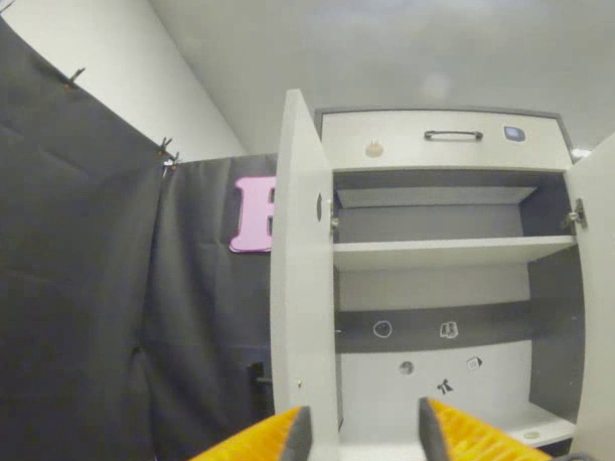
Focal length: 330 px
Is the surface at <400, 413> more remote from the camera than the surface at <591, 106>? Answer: No
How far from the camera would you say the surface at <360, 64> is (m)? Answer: 2.07
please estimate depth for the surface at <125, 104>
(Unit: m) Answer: 1.45
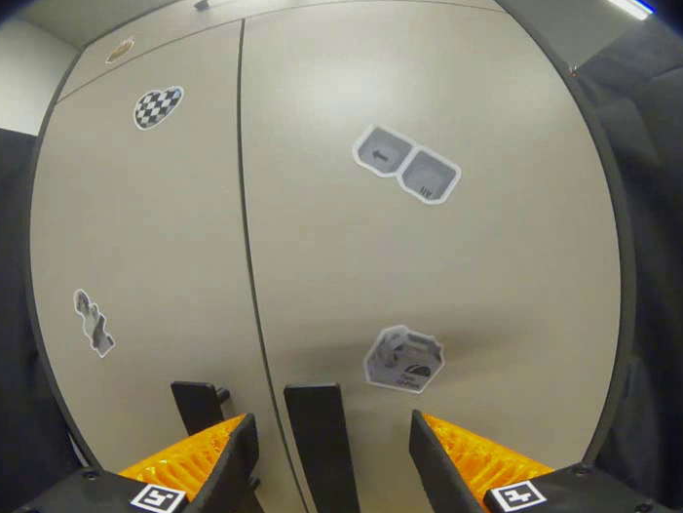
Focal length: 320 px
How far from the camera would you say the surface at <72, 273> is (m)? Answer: 0.20
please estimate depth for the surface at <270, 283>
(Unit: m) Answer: 0.18
